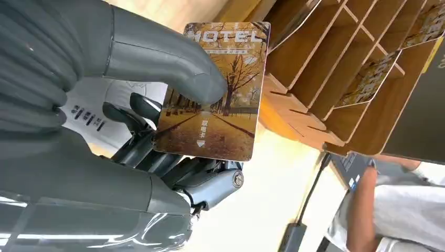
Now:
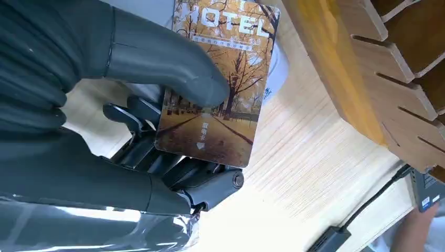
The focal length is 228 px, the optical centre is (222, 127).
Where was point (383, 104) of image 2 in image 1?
[283, 111]
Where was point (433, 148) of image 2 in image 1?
[317, 130]
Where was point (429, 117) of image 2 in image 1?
[304, 111]
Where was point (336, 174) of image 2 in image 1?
[277, 175]
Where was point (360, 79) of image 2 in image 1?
[265, 98]
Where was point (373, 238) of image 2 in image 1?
[325, 224]
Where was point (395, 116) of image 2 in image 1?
[292, 117]
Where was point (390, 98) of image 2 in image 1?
[284, 106]
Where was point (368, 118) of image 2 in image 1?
[281, 123]
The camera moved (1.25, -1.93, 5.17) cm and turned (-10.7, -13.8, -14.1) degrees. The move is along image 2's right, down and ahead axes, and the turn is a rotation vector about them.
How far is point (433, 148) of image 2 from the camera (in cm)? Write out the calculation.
In image 1: (317, 130)
Lens distortion: small
Corrected for the turn = (317, 130) rotated by (10.7, 13.8, 14.1) degrees = (392, 119)
Shift in x = 392 − 433 = -41 px
Pixels from centre = 392 − 222 = 170 px
Depth = (focal length × move right − pixels from centre × move ahead) ÷ shift = (228 × 1.25 − 170 × 5.17) ÷ (-41) = (285 − 878.9) ÷ (-41) = -593.9 ÷ (-41) = 14.5 cm
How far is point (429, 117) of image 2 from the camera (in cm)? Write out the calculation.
In image 1: (304, 111)
Lens distortion: small
Corrected for the turn = (304, 111) rotated by (10.7, 13.8, 14.1) degrees = (383, 94)
Shift in x = 383 − 429 = -46 px
Pixels from centre = 383 − 222 = 161 px
Depth = (focal length × move right − pixels from centre × move ahead) ÷ shift = (228 × 1.25 − 161 × 5.17) ÷ (-46) = (285 − 832.37) ÷ (-46) = -547.37 ÷ (-46) = 11.9 cm
